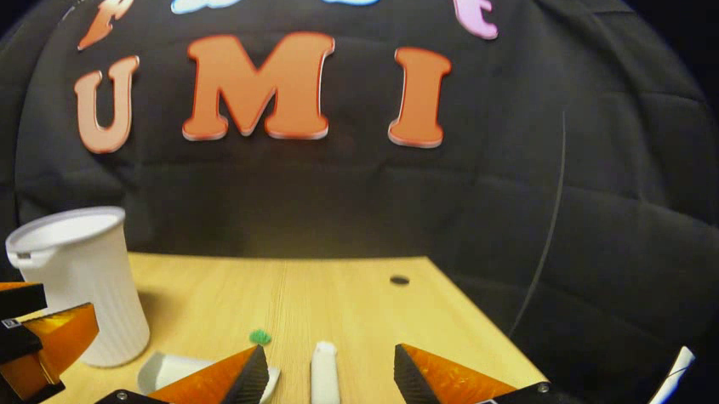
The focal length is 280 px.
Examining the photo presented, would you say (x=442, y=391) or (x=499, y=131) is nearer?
(x=442, y=391)

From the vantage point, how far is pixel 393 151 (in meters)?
0.543

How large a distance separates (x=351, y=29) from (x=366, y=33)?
1.21 inches

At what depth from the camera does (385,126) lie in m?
0.525

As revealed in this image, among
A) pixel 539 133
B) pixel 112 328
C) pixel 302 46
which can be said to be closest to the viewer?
pixel 112 328

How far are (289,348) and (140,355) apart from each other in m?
0.222

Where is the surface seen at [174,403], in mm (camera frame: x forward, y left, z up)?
(56, 68, -85)

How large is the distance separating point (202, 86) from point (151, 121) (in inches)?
5.56

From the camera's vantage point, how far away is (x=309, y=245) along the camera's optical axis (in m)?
0.577

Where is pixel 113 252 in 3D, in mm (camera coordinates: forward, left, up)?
(214, 282, -58)

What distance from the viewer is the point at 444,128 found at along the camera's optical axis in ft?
1.809

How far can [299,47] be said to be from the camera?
1.437 ft

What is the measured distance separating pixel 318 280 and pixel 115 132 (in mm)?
586

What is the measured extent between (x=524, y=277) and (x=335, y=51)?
0.816 m

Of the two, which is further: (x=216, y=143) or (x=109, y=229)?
(x=216, y=143)

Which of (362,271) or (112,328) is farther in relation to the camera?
(362,271)

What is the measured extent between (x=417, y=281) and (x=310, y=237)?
25.0 cm

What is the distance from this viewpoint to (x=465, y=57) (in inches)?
20.47

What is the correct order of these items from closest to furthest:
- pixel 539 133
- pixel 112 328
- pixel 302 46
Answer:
pixel 112 328 < pixel 302 46 < pixel 539 133

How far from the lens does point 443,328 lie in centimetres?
36.9

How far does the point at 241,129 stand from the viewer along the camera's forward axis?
1.524 feet

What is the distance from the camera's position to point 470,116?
1.832 ft

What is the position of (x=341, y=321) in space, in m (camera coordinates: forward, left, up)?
(0.386, 0.024, -0.209)
